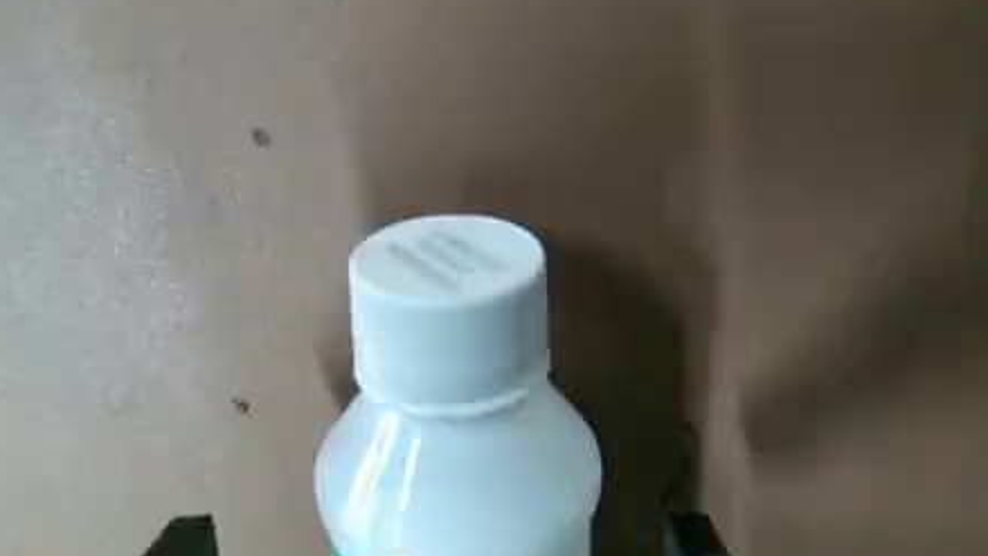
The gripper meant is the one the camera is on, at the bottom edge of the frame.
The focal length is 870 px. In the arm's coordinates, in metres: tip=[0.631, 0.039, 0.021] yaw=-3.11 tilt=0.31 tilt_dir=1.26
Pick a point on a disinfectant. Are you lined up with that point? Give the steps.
Disinfectant: at (453, 516)
Where the gripper would land: (448, 531)
Offset right in the image ≈ 0.006 m
Offset up in the image ≈ 0.026 m
Image right, in the arm's axes = (cos(yaw), sin(yaw)) = (cos(-3.11), sin(-3.11)) = (-1.000, -0.032)
Image up, in the arm's axes = (-sin(yaw), cos(yaw)) = (0.032, -1.000)
Move = offset right · image right + offset up · image up = 0.006 · (-1.000, -0.032) + 0.026 · (0.032, -1.000) = (-0.005, -0.026) m
Goal = tip + move = (0.631, 0.039) + (-0.005, -0.026) = (0.626, 0.013) m
Distance to move = √((-0.005)² + (-0.026)²) = 0.026 m
Lined up (within 0.02 m)? 0.026 ≥ 0.02, so no
